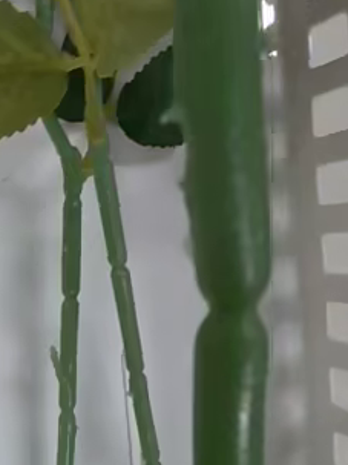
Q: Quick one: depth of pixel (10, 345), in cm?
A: 19.3cm
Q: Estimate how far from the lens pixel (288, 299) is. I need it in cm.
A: 22.9cm
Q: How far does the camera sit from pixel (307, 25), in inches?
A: 8.6in
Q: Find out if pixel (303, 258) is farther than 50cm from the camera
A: no
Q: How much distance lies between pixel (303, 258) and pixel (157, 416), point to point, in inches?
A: 3.1in
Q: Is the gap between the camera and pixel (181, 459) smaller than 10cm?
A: no
